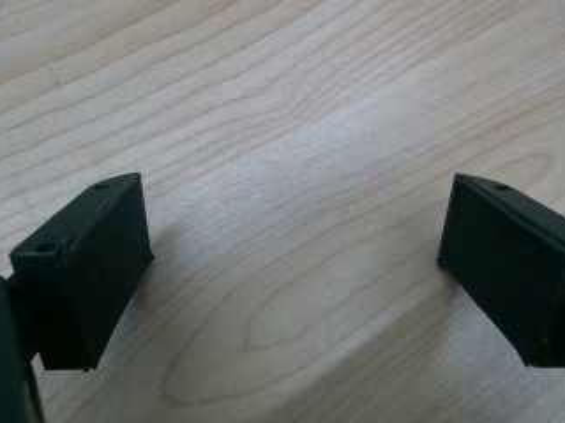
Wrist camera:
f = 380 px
how far away is the surface at <382, 319> from the camera in this shot
[A] 0.203 m [B] 0.045 m [C] 0.429 m [D] 0.096 m
D
is the surface at <500, 115> further away than 0.05 m from cam
[A] Yes [B] No
A
I'm trying to tell which is farther from the camera, the surface at <22, 127> or the surface at <523, 212>.
[A] the surface at <22, 127> [B] the surface at <523, 212>
A
Please compare the surface at <467, 224> and the surface at <394, 51> and say which is nearer to the camera.
[A] the surface at <467, 224> [B] the surface at <394, 51>
A
How far does the camera sit from the surface at <436, 22>?
[A] 0.334 m [B] 0.215 m [C] 0.520 m [D] 0.138 m
D
